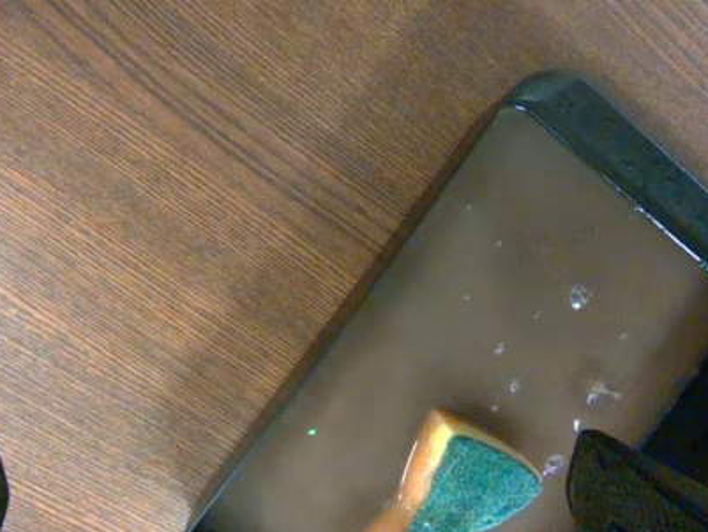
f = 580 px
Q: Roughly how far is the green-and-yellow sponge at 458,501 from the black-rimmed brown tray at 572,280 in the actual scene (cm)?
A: Approximately 12.0cm.
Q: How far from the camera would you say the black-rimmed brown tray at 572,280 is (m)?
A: Approximately 0.294m.
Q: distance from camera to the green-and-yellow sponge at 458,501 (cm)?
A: Approximately 26.1cm.
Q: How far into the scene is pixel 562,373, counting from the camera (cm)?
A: Approximately 29.8cm.
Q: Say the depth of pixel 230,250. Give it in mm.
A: Approximately 254mm.
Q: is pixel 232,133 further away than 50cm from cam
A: No.
